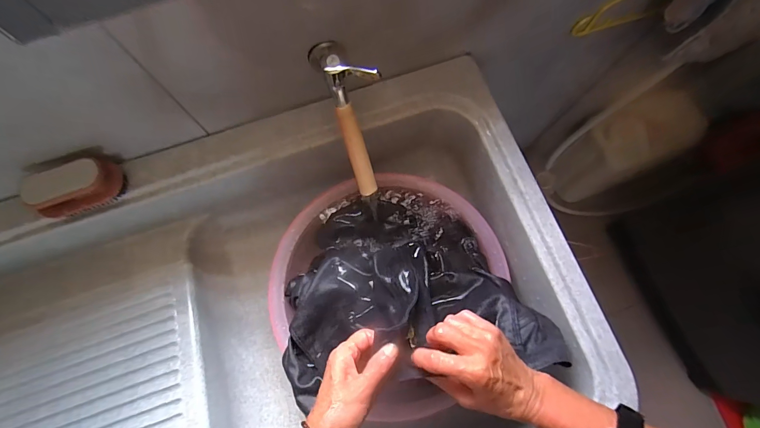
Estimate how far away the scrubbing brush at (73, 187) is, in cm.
46.4
